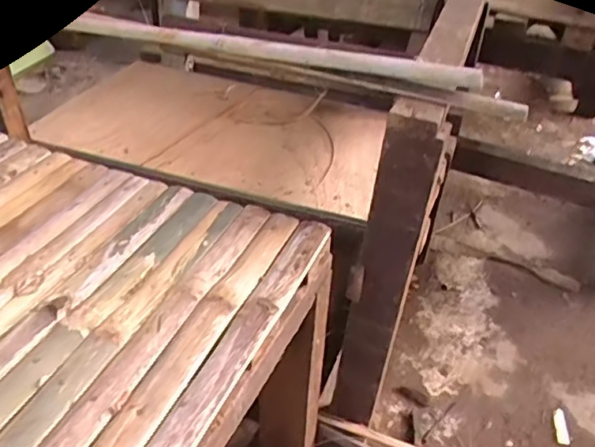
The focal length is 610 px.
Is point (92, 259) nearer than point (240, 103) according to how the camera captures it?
Yes

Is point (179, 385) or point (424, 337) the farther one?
point (424, 337)

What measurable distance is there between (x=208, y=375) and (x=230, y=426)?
0.050 m

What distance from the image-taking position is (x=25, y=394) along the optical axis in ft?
1.407

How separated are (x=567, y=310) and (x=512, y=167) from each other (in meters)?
0.314

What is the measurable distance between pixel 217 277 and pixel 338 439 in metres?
0.437

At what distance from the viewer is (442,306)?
112.7 centimetres

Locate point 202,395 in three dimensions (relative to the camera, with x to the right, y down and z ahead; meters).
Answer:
(-0.067, 0.121, 0.430)

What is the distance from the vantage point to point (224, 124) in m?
0.872

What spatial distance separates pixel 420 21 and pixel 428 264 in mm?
475

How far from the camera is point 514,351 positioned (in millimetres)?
1056

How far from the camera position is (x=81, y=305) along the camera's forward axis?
19.63 inches

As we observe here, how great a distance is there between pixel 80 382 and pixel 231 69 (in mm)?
711

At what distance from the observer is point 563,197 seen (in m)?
1.262

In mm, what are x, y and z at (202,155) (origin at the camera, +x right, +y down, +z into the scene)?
(-124, -88, 795)

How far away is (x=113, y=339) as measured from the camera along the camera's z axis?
466 millimetres

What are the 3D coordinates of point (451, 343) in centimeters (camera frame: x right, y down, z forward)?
(26.8, 20.7, 105.5)

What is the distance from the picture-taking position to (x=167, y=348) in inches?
18.27

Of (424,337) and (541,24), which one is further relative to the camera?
(541,24)

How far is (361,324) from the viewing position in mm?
737

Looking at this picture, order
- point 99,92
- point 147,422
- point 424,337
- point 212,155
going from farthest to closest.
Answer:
point 424,337
point 99,92
point 212,155
point 147,422

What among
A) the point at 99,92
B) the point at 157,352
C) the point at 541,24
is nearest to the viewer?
the point at 157,352

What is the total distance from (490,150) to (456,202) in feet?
0.443
